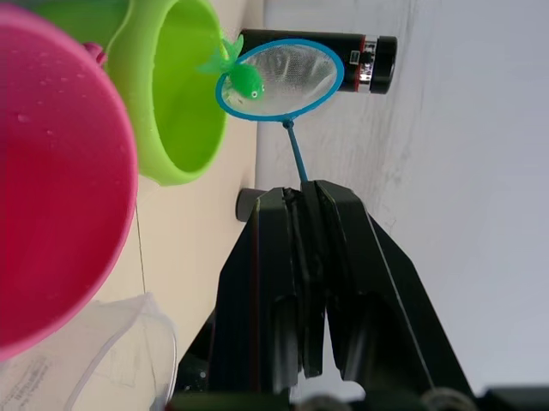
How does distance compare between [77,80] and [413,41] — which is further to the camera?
[413,41]

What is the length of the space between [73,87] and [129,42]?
1.90 inches

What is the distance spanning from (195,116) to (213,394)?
21.2 cm

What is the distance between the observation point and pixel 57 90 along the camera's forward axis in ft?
0.42

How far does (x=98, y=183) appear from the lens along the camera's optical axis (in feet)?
0.51

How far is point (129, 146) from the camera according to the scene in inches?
5.79

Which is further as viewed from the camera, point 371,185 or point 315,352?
point 371,185

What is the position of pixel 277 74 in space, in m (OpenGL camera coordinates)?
(0.002, 0.078, -0.203)

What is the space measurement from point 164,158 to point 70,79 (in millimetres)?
70

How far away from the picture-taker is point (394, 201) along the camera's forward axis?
0.70m

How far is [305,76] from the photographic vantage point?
19.7 cm

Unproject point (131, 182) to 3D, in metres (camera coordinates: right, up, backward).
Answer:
(-0.065, 0.009, -0.153)

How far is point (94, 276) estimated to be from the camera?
0.14 meters

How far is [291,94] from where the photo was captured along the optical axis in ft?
0.65

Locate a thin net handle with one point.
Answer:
(296, 157)

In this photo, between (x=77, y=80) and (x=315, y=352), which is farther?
(x=77, y=80)

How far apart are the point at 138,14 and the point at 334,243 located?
157 mm

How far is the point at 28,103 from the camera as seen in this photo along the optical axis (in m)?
0.13
